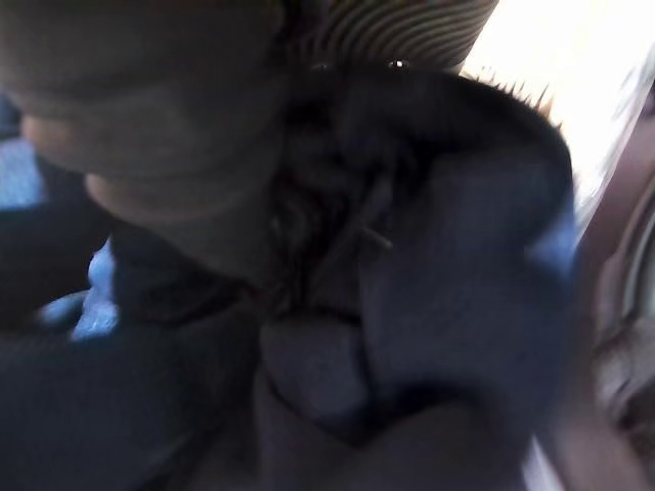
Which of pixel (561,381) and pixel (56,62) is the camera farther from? Pixel (561,381)
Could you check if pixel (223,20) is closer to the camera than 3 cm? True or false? False
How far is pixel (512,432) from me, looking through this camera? Approximately 7 cm
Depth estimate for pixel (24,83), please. Approximately 6 cm
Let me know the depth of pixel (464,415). Approximately 7 cm
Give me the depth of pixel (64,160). Approximately 6 cm
